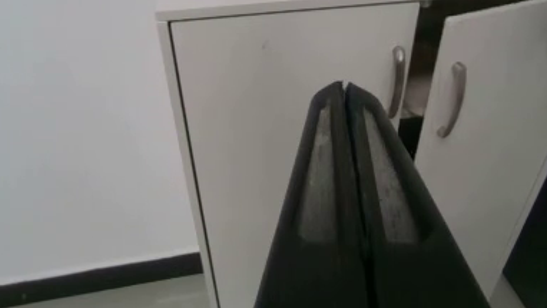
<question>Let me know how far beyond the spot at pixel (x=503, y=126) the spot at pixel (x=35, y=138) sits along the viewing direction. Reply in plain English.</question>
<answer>152 mm, approximately.</answer>
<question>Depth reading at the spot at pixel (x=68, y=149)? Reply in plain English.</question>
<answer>Its depth is about 769 mm.</answer>
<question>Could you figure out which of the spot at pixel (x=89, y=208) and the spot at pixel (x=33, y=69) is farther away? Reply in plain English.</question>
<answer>The spot at pixel (x=89, y=208), by depth.</answer>
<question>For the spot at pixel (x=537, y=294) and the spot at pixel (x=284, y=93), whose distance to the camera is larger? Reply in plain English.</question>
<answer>Probably the spot at pixel (x=537, y=294).</answer>
